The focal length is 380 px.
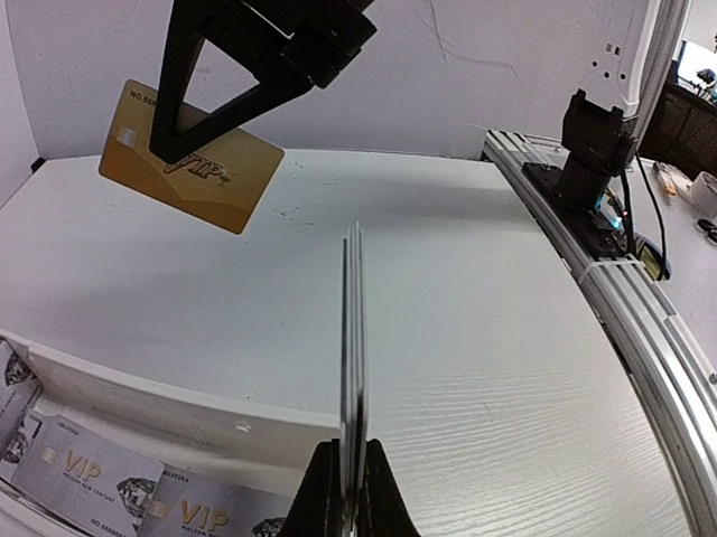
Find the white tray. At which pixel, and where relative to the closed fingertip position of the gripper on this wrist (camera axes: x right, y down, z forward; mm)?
(168, 405), offset (-91, 21, 79)

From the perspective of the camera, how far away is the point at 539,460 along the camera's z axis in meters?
0.213

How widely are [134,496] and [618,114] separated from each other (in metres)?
0.509

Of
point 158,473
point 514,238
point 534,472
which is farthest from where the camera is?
point 514,238

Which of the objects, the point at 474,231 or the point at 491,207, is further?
the point at 491,207

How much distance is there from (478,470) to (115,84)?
0.617 m

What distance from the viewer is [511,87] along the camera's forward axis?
0.512 metres

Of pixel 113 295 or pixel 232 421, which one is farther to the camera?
pixel 113 295

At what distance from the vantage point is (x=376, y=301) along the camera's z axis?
0.313 metres

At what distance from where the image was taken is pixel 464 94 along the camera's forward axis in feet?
1.691

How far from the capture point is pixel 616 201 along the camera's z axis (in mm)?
413

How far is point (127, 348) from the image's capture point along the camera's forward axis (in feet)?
0.826

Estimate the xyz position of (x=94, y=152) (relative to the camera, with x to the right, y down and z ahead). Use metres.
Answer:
(-0.404, -0.175, 0.502)

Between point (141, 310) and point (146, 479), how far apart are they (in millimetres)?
154

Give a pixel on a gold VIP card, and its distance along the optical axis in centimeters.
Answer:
(191, 170), 17.1 centimeters

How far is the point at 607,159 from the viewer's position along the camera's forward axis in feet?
1.127

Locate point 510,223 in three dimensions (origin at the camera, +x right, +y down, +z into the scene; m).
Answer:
(0.190, -0.046, 0.420)

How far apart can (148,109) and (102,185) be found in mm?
345

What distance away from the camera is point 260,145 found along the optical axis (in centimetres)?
17.1
